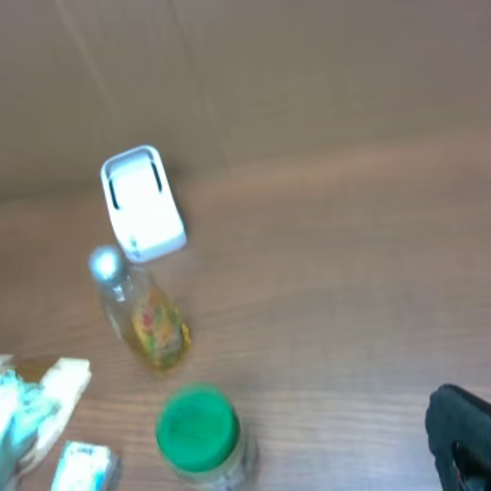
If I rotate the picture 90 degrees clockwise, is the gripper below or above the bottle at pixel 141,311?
below
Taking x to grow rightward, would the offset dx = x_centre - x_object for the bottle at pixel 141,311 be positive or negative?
positive
